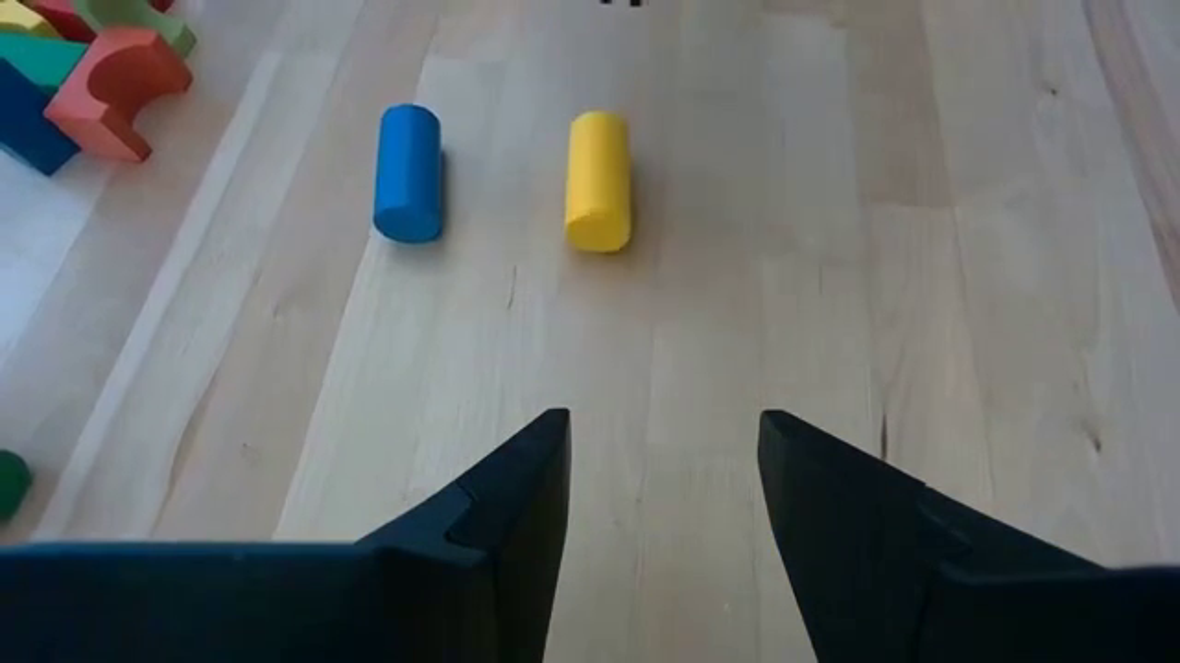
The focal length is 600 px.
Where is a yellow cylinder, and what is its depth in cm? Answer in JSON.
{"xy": [596, 177], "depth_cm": 26.5}
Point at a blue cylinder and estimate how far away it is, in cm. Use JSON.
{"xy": [408, 209], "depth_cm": 26.0}
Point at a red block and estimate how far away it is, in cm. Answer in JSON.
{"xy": [129, 72], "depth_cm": 30.2}
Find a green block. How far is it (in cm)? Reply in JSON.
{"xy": [43, 58], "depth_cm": 29.2}
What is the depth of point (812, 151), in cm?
30.5
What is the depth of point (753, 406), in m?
0.251
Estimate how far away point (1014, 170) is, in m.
0.300
